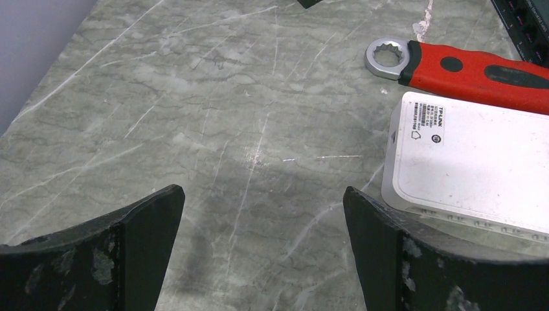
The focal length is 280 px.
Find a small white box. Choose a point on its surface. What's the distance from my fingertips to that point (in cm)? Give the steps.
Where the fingertips would meet: pixel (262, 190), depth ≈ 14.9 cm
Small white box: pixel (465, 173), depth ≈ 15.2 cm
Ahead = object depth - fingertip depth = 15.2 - 14.9 = 0.3 cm
Right of the fingertips ≈ 11.1 cm
Down from the fingertips ≈ -0.9 cm
Total distance = √(ahead² + right² + down²) = √(0.3² + 11.1² + (-0.9)²) = 11.1 cm
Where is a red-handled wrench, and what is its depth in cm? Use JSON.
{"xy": [469, 76], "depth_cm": 18.2}
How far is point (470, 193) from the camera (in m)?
0.15
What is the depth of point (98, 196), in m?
0.18
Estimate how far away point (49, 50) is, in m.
0.24
